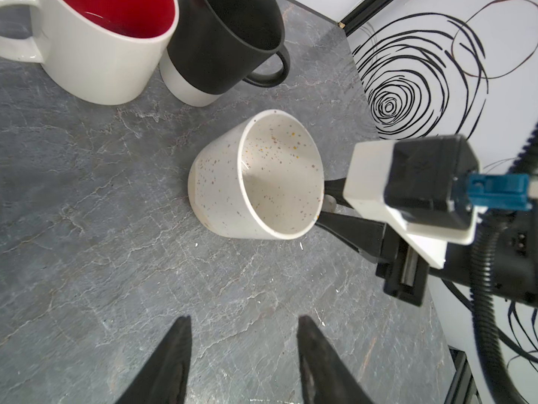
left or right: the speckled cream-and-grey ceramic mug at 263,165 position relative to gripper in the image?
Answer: Right.
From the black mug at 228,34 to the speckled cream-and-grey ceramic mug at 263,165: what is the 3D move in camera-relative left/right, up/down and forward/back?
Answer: 0.030 m right, then 0.085 m down, then 0.061 m forward.
